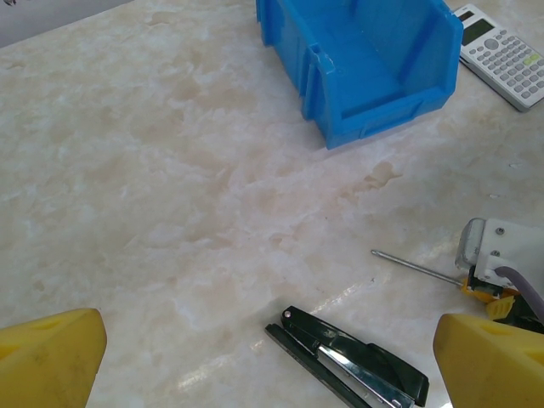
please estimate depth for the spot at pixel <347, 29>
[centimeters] approximately 47.6cm
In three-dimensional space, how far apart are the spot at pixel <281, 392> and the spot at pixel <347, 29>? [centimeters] approximately 47.2cm
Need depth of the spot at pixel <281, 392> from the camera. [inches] approximately 12.6in
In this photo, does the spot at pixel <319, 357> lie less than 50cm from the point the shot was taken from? yes
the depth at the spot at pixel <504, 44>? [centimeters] approximately 44.3cm
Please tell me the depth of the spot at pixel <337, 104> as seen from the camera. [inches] approximately 13.2in
